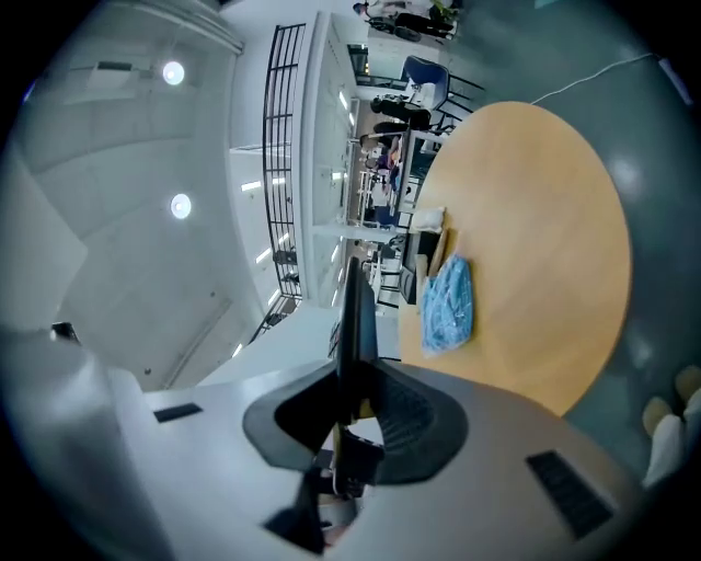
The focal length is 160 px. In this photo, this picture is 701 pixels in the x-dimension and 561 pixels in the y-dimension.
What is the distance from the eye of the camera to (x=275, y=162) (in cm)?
328.0

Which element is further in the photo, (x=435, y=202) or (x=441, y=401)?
(x=435, y=202)

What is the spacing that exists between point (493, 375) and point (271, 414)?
322 millimetres

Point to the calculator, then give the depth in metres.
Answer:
[356, 330], 0.101 metres

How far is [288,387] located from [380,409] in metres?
0.057

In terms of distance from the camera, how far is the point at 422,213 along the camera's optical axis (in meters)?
0.551

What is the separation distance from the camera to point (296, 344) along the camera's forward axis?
7.425 ft

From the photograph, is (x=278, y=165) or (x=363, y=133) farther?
(x=363, y=133)

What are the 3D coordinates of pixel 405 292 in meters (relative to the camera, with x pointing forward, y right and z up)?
(0.610, 0.196, -0.048)

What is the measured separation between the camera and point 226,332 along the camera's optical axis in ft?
13.696

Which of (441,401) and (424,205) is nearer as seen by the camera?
(441,401)

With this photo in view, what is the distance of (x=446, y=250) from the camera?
0.448 m

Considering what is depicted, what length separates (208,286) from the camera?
11.717 ft

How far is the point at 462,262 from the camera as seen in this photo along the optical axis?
1.083 ft

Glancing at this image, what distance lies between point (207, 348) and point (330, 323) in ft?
13.004

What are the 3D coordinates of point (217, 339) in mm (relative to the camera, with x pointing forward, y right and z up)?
(3861, -3978, -1741)

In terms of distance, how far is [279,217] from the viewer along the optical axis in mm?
3901

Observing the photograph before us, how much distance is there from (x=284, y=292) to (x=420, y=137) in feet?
16.503
